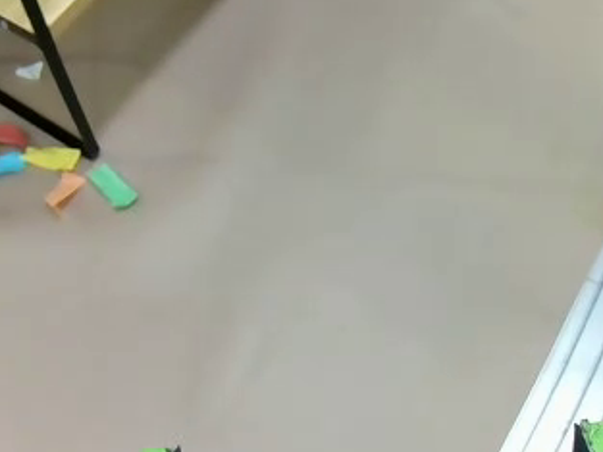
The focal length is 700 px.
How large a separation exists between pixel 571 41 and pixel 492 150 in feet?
0.543

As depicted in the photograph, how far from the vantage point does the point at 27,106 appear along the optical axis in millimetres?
588

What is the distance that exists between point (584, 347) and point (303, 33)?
16.34 inches

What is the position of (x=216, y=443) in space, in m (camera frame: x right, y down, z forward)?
(-0.061, 0.154, 0.479)

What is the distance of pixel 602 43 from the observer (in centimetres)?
64.0

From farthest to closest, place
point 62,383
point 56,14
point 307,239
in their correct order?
point 307,239
point 62,383
point 56,14

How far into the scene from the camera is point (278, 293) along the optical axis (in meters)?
0.526

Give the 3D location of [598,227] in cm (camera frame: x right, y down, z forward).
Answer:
(25.0, 0.1, 55.5)

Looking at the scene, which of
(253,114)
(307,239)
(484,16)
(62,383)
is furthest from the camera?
(484,16)

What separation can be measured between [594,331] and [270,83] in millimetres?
407

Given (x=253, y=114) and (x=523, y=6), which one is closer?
(x=253, y=114)

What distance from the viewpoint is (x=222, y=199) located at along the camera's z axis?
1.827 feet

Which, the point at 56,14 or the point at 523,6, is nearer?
the point at 56,14

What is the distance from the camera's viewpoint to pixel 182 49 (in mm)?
618

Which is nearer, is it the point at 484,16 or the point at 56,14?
the point at 56,14

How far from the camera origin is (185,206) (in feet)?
1.818

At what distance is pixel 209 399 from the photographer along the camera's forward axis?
0.492 m

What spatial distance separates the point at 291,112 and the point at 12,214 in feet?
0.822

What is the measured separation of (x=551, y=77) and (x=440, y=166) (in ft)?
0.509

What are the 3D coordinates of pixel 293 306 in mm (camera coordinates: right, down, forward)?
(-6, 61, 523)

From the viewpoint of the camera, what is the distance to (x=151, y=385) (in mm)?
495

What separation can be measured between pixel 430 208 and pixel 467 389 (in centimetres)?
14.9

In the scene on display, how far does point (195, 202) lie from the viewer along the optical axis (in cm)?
55.5
